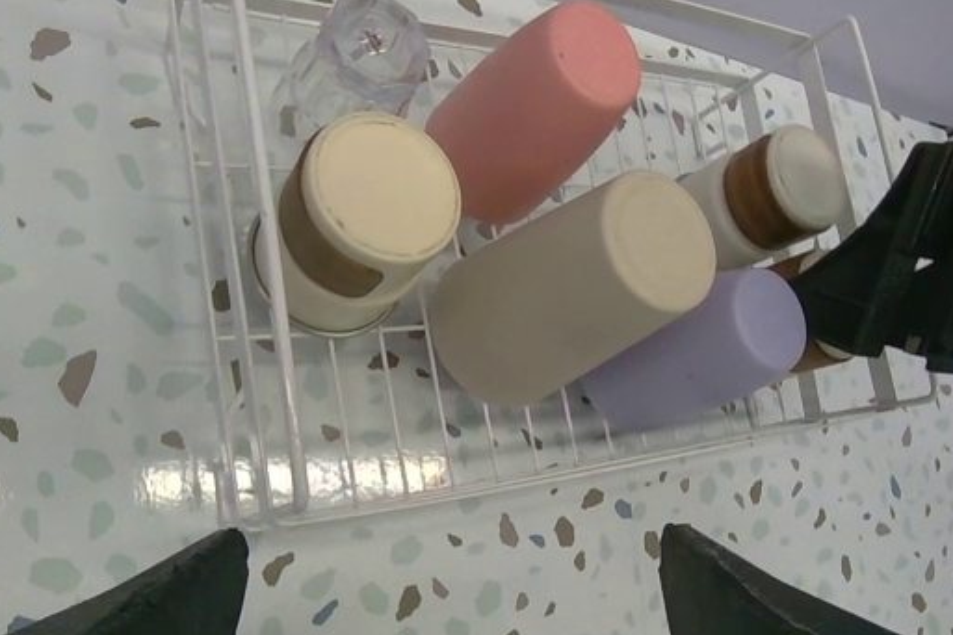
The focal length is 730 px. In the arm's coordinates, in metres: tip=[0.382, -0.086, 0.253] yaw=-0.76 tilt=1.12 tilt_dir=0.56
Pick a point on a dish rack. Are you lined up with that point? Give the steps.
Dish rack: at (337, 429)
Going straight down, the gripper lands at: (243, 561)
Error right in the picture ≈ 0.044 m
Error up in the picture ≈ 0.070 m
Picture right, in the arm's axes = (cos(yaw), sin(yaw)) = (cos(-0.76), sin(-0.76)) = (0.725, -0.689)
Picture up, in the arm's axes = (-sin(yaw), cos(yaw)) = (0.689, 0.725)
Move = error right × picture right + error up × picture up = 0.044 × (0.725, -0.689) + 0.070 × (0.689, 0.725) = (0.080, 0.020) m
New position = tip + move = (0.382, -0.086) + (0.080, 0.020) = (0.462, -0.066) m
Distance to move = √(0.080² + 0.020²) = 0.082 m
Lined up (within 0.02 m)? 0.082 ≥ 0.02, so no
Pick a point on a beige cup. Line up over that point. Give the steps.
Beige cup: at (580, 283)
Going straight down, the gripper lands at: (243, 561)
Error right in the picture ≈ 0.093 m
Error up in the picture ≈ 0.107 m
Picture right, in the arm's axes = (cos(yaw), sin(yaw)) = (cos(-0.76), sin(-0.76)) = (0.725, -0.689)
Picture up, in the arm's axes = (-sin(yaw), cos(yaw)) = (0.689, 0.725)
Move = error right × picture right + error up × picture up = 0.093 × (0.725, -0.689) + 0.107 × (0.689, 0.725) = (0.141, 0.013) m
New position = tip + move = (0.382, -0.086) + (0.141, 0.013) = (0.523, -0.073) m
Distance to move = √(0.141² + 0.013²) = 0.142 m
Lined up before moving (within 0.02 m)? 0.142 ≥ 0.02, so no
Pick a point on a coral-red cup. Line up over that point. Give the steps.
Coral-red cup: at (526, 119)
Going straight down, the gripper lands at: (243, 561)
Error right in the picture ≈ 0.087 m
Error up in the picture ≈ 0.197 m
Picture right, in the arm's axes = (cos(yaw), sin(yaw)) = (cos(-0.76), sin(-0.76)) = (0.725, -0.689)
Picture up, in the arm's axes = (-sin(yaw), cos(yaw)) = (0.689, 0.725)
Move = error right × picture right + error up × picture up = 0.087 × (0.725, -0.689) + 0.197 × (0.689, 0.725) = (0.199, 0.083) m
New position = tip + move = (0.382, -0.086) + (0.199, 0.083) = (0.581, -0.003) m
Distance to move = √(0.199² + 0.083²) = 0.216 m
Lined up before moving (within 0.02 m)? 0.216 ≥ 0.02, so no
